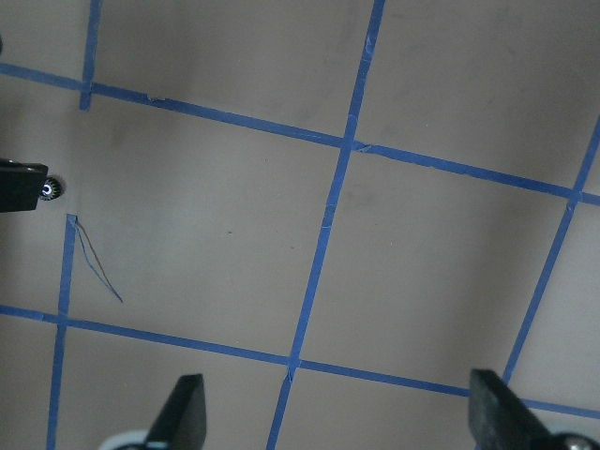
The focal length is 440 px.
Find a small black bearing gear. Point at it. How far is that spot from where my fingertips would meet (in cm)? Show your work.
Where the fingertips would meet: at (333, 382), depth: about 16.0 cm
Small black bearing gear: at (51, 189), depth: about 41.2 cm
Forward = object depth - fingertip depth = 41.2 - 16.0 = 25.2 cm
Right of the fingertips: about -24.9 cm
Down from the fingertips: about -9.1 cm
Straight-line distance = sqrt(forward^2 + right^2 + down^2) = sqrt(25.2^2 + (-24.9)^2 + (-9.1)^2) = 36.6 cm
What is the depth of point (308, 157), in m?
0.420
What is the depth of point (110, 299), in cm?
44.9
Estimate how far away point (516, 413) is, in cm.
11.5
